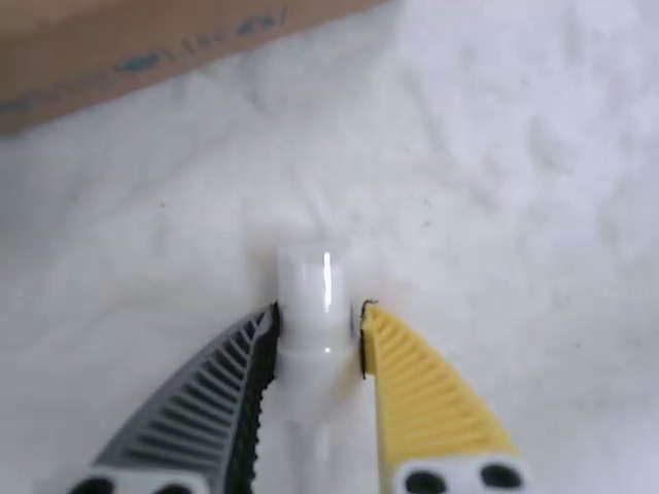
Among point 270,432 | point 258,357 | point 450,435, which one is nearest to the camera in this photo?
point 450,435

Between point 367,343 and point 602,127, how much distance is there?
0.092m

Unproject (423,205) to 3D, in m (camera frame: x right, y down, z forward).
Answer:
(0.026, -0.012, 0.130)

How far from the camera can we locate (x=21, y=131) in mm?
114

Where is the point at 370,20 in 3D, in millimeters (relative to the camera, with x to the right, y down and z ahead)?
(10, -60, 122)

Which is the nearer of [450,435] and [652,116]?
[450,435]

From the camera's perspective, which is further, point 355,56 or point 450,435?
point 355,56

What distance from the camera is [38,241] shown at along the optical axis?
11.8 cm

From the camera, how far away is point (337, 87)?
123mm

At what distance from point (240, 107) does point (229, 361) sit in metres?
0.064

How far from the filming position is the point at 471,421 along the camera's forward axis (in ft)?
0.286

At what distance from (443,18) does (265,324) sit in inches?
3.67

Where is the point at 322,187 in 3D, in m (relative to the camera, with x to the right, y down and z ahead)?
(-0.002, -0.016, 0.126)

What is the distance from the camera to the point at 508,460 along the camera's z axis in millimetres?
78

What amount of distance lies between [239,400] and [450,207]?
7.7cm

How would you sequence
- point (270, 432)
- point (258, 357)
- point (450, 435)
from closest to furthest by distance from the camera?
point (450, 435) < point (258, 357) < point (270, 432)

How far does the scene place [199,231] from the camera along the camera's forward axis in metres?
0.123

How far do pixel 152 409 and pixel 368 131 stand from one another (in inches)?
3.32

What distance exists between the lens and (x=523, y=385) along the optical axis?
0.141m

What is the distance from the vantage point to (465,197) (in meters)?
0.131

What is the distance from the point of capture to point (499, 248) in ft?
0.442

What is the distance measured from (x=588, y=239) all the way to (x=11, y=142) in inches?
6.22
